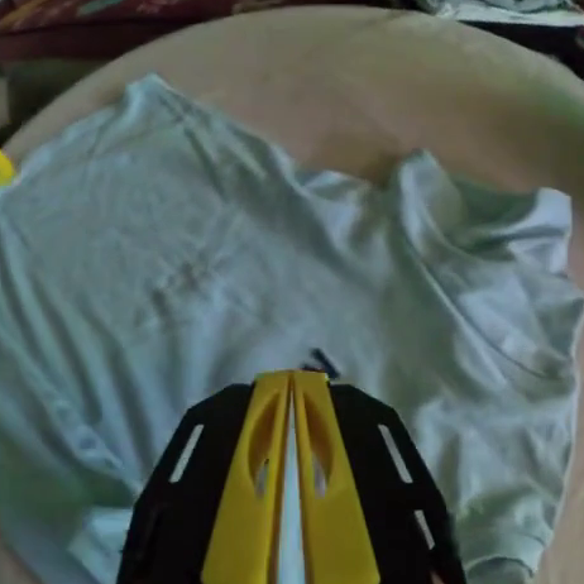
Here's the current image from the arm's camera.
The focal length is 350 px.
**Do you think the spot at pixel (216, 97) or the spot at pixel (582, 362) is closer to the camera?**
the spot at pixel (582, 362)

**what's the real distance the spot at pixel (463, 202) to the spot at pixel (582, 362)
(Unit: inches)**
6.0 inches

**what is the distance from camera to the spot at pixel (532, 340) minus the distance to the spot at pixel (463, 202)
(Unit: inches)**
-2.2 inches

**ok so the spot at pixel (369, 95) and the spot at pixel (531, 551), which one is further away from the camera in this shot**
the spot at pixel (369, 95)

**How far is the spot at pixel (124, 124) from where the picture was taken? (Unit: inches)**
13.3 inches

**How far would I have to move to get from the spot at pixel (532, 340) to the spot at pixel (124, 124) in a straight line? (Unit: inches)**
16.4 inches

